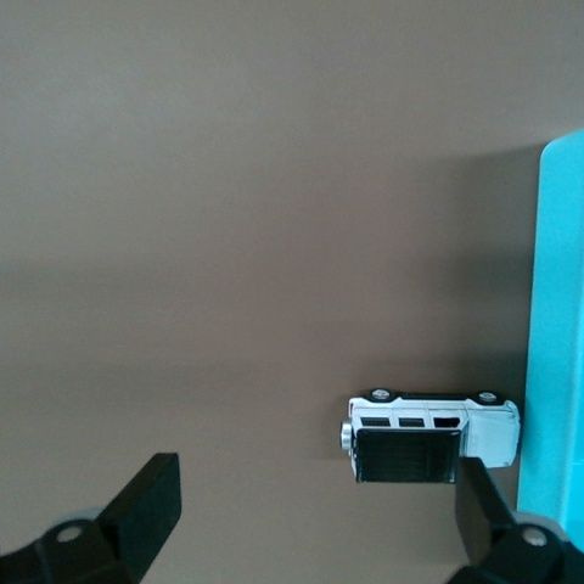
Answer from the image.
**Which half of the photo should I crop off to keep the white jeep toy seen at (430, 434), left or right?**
left

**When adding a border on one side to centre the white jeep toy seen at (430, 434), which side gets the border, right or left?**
right

